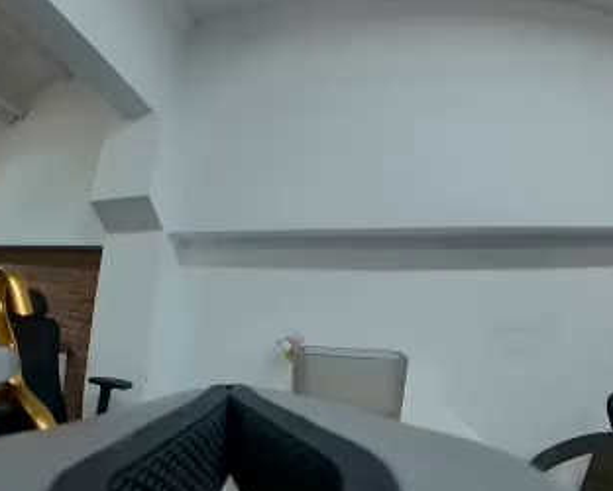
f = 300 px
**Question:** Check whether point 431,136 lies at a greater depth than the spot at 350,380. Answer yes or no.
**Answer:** yes

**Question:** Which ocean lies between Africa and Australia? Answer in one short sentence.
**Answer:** The Indian Ocean lies between Africa and Australia.

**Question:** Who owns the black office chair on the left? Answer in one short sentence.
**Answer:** I can't tell from the photo who owns that chair.

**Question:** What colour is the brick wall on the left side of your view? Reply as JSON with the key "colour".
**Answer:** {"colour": "brown"}

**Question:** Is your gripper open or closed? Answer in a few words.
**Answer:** It looks closed, or nearly so.

